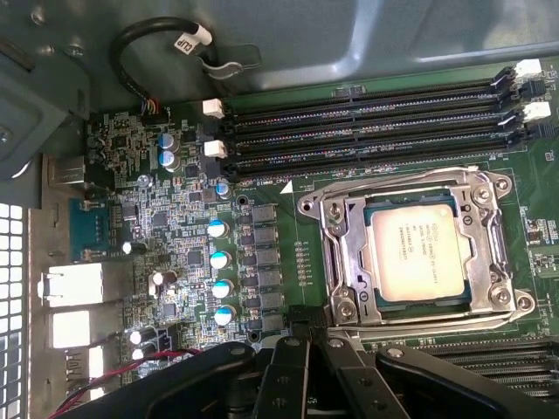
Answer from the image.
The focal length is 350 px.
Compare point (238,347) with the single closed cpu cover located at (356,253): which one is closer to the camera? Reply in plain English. Point (238,347) is nearer the lens.
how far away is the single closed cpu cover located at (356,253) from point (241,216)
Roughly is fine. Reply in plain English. Around 6 centimetres, point to point.
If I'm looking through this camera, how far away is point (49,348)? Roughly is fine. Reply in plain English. About 14 centimetres.
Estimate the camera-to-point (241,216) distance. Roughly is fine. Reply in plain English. Looks like 17 centimetres.
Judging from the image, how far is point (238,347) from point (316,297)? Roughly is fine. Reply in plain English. roughly 6 centimetres
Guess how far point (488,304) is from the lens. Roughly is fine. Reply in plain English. Maybe 15 centimetres.
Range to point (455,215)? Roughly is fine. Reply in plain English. I'd say 16 centimetres.
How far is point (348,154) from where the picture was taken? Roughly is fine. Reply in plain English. 17 centimetres or so.
